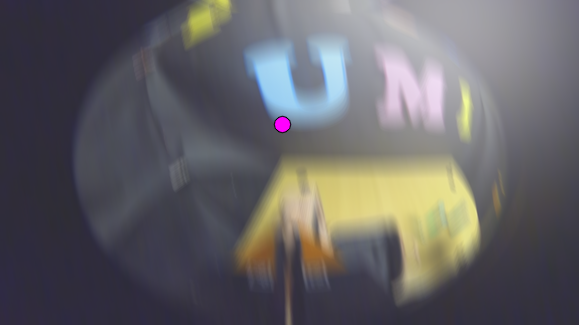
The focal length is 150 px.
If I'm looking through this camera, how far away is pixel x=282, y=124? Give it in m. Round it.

0.58

